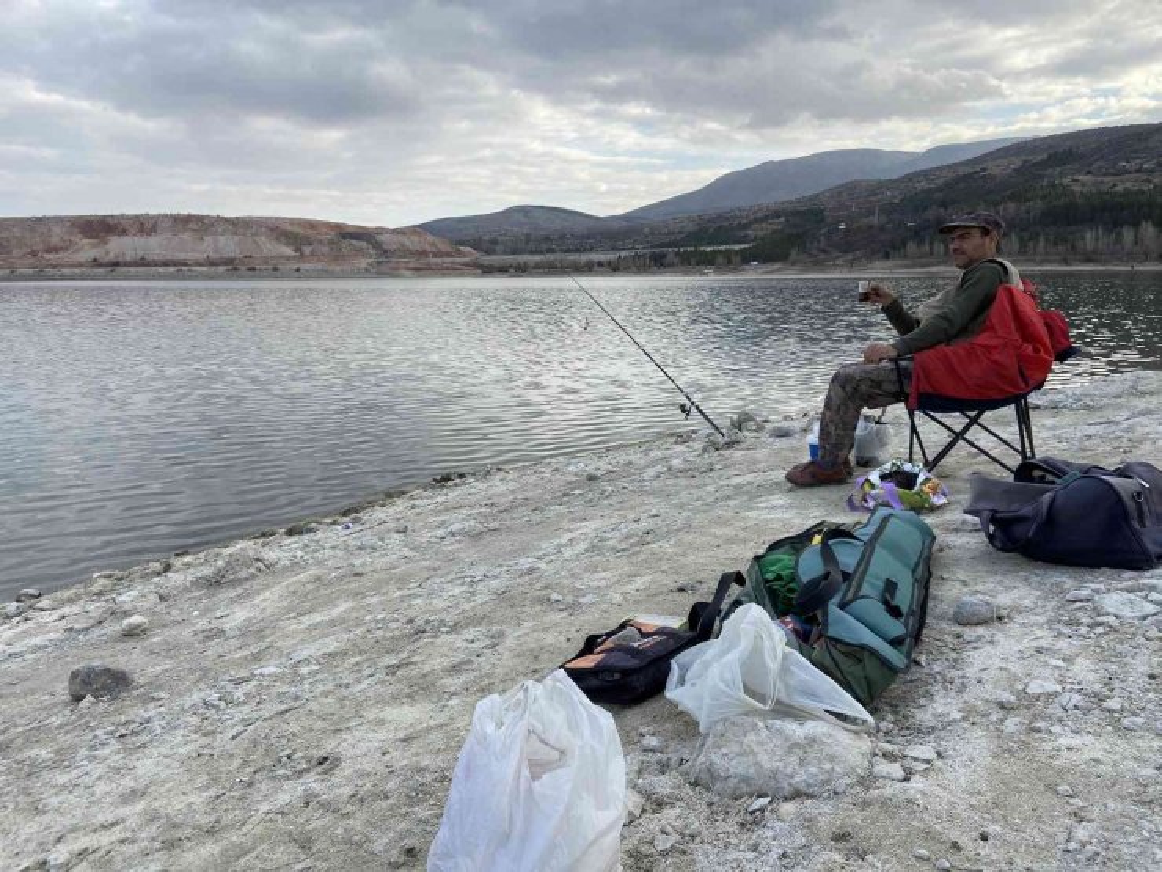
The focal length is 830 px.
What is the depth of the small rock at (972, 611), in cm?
399.2
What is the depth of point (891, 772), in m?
2.92
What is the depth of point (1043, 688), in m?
3.32
